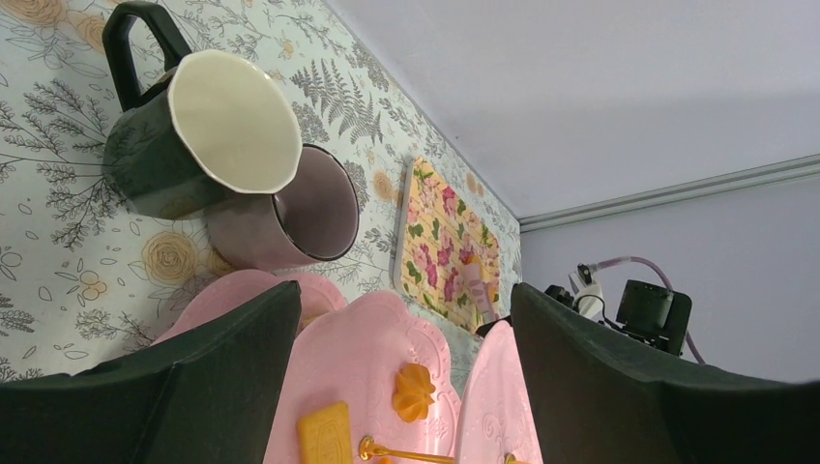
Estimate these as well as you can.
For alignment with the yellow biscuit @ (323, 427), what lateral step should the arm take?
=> It comes to 5 centimetres to the left.
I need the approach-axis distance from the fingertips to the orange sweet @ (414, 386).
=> The orange sweet @ (414, 386) is 3 centimetres ahead.
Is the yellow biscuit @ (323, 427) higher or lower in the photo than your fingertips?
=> The yellow biscuit @ (323, 427) is lower in the photo.
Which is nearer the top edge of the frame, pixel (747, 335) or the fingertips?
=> The fingertips are closer to the top edge than pixel (747, 335).
